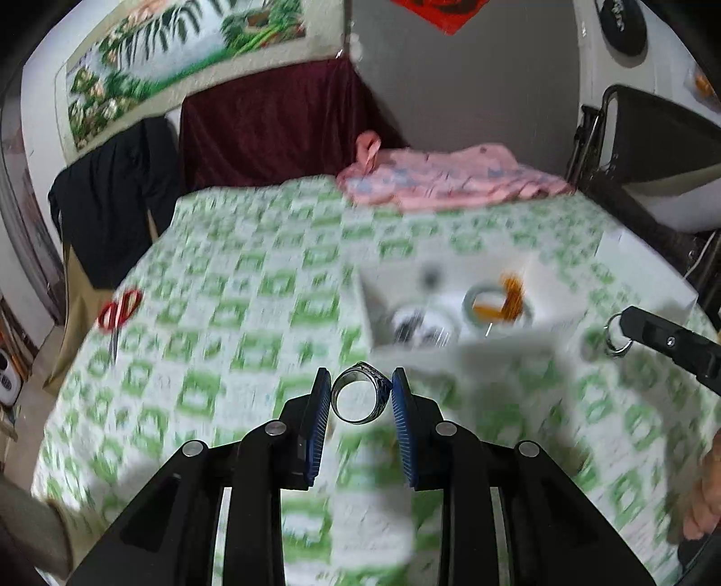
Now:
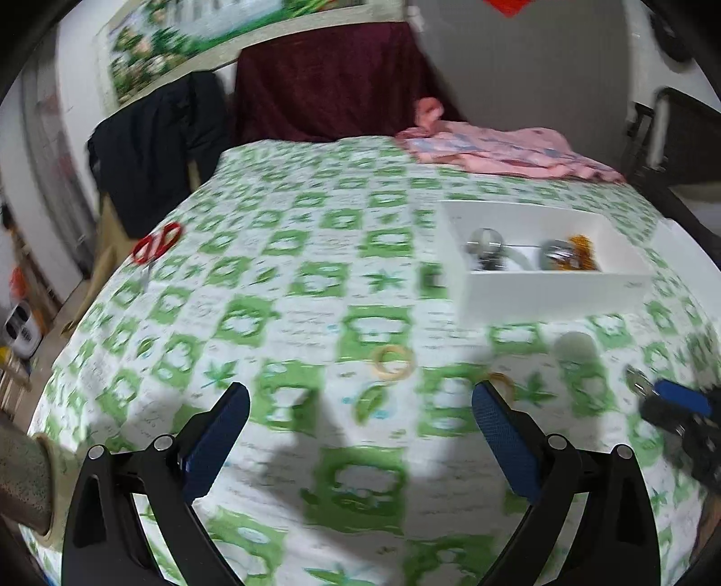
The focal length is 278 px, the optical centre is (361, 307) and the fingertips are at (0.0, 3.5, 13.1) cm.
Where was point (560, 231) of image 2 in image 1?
[491, 272]
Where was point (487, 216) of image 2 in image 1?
[408, 275]
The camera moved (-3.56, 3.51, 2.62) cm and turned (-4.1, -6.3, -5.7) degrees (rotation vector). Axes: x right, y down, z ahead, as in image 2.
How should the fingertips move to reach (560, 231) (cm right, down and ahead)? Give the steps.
Match in image 1: (491, 272)
Lens distortion: too large to triangulate
Depth ≈ 20.9 cm
Right of the camera ≈ 19.1 cm
Down from the camera ≈ -7.3 cm
Offset = (right, down, depth) - fingertips = (19.1, -7.3, 20.9) - (0.0, 3.5, 13.1) = (19.1, -10.8, 7.8) cm
Would the fingertips close on that exact spot? no
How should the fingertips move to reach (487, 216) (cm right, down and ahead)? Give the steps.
Match in image 1: (408, 275)
Lens distortion: too large to triangulate
Depth ≈ 20.8 cm
Right of the camera ≈ 10.6 cm
Down from the camera ≈ -7.7 cm
Offset = (right, down, depth) - fingertips = (10.6, -7.7, 20.8) - (0.0, 3.5, 13.1) = (10.6, -11.2, 7.7) cm
Would the fingertips close on that exact spot? no
